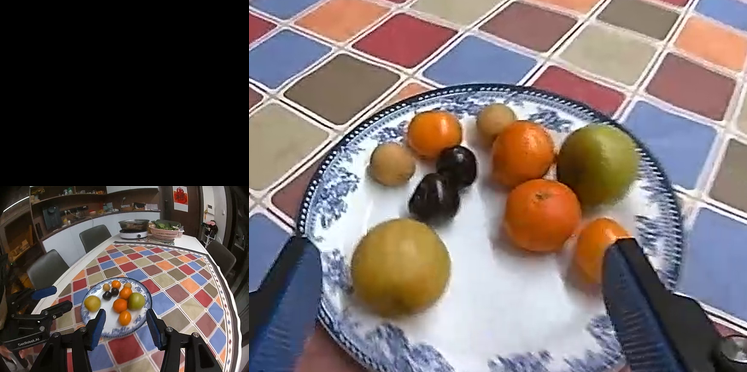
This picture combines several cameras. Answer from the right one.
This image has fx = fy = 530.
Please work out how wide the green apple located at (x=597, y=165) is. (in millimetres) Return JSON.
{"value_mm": 46}
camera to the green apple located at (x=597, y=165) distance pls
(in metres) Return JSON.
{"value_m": 0.279}
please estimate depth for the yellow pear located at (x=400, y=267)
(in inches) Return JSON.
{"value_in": 9.1}
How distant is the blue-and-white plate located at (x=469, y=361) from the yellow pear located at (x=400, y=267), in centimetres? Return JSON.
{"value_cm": 5.6}
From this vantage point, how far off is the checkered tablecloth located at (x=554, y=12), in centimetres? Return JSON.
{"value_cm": 47.5}
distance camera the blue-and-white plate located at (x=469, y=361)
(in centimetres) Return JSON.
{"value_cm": 22.9}
